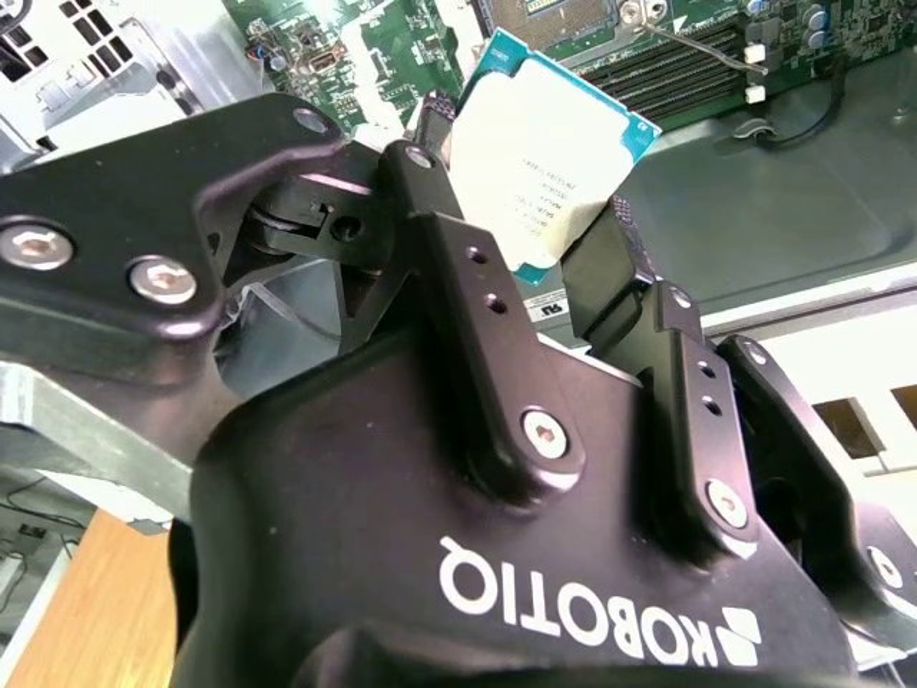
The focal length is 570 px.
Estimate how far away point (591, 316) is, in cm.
12.1
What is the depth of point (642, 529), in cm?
6.7
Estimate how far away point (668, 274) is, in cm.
24.3
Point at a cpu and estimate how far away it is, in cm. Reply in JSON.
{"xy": [562, 136], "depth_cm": 13.3}
